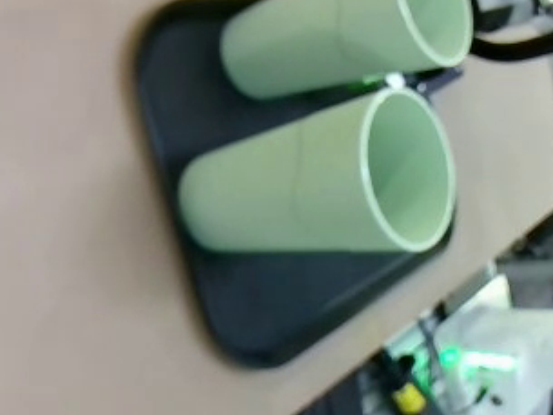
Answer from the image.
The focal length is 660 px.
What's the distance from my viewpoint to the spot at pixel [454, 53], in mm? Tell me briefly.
The depth of the spot at pixel [454, 53] is 392 millimetres.
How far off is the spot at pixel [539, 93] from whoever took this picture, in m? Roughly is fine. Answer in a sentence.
The z-distance from the camera to the spot at pixel [539, 93] is 0.89 metres.
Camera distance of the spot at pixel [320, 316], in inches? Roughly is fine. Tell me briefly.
The spot at pixel [320, 316] sits 20 inches from the camera.
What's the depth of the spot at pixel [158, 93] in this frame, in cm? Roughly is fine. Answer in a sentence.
The z-distance from the camera to the spot at pixel [158, 93] is 43 centimetres.
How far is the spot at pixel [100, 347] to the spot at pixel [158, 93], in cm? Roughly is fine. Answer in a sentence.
The distance of the spot at pixel [100, 347] from the spot at pixel [158, 93] is about 16 centimetres.
